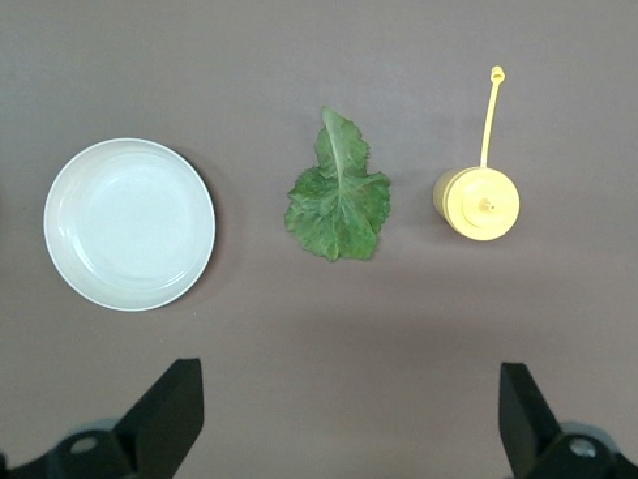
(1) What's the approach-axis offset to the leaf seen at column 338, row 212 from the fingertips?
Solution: 418 millimetres.
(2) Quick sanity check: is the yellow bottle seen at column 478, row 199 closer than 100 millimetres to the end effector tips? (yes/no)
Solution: No.
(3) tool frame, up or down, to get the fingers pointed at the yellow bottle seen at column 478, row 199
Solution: Up.
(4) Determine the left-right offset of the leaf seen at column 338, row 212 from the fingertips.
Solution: 43 millimetres left.
